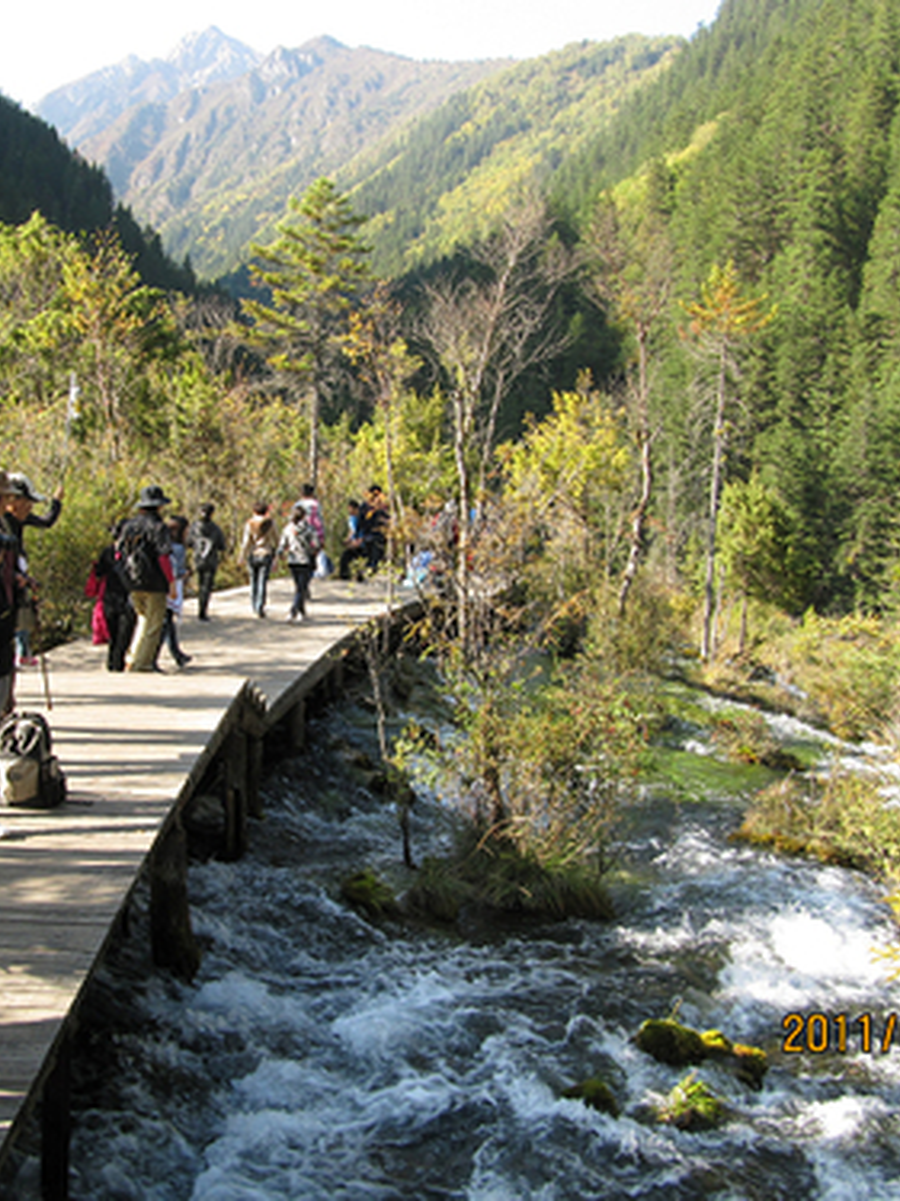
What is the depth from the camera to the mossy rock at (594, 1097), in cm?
609.8
